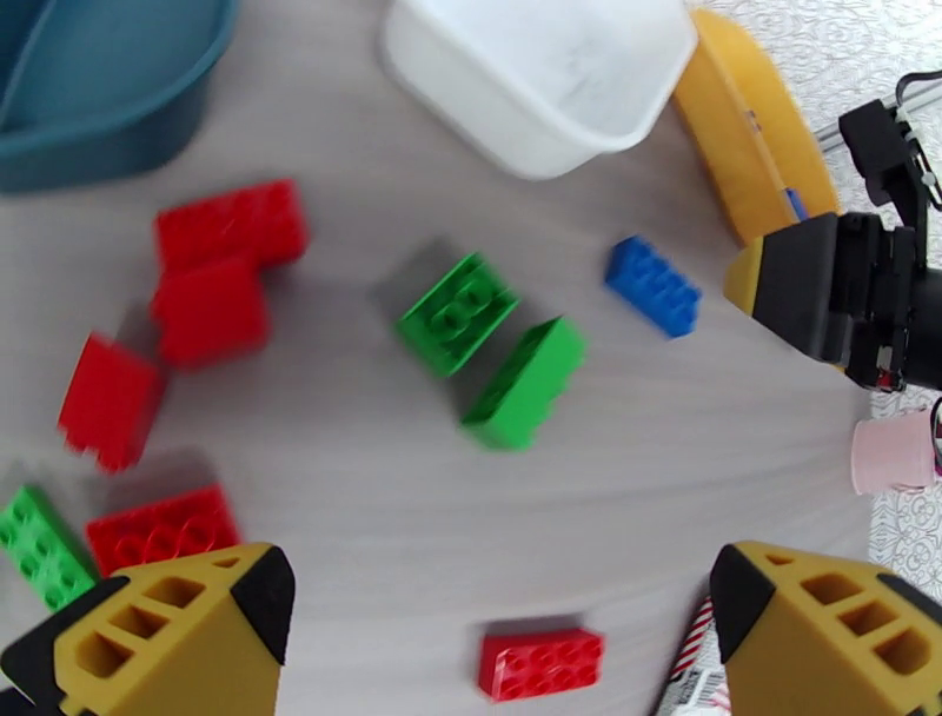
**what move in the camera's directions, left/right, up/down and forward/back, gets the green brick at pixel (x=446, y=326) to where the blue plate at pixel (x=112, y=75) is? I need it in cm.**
left by 17.6 cm, up by 13.1 cm, back by 4.9 cm

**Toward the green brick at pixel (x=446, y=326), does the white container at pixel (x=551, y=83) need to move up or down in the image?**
down

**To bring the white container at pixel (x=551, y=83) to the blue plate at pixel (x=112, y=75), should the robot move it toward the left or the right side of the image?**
left

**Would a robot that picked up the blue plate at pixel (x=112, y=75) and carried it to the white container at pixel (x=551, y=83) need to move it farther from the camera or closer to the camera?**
farther

